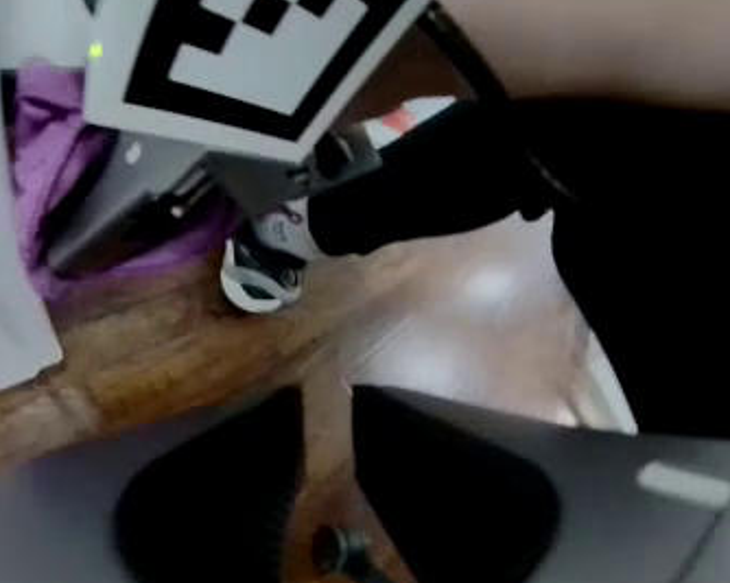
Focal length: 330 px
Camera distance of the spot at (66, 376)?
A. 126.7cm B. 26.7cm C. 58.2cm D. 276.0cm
B
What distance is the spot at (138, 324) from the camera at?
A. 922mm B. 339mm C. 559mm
B
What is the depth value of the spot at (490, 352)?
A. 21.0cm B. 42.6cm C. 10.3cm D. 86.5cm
D
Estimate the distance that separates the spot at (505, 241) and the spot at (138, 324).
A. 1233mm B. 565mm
A
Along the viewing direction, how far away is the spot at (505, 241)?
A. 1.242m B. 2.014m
A
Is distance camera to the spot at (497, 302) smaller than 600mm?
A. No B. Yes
A
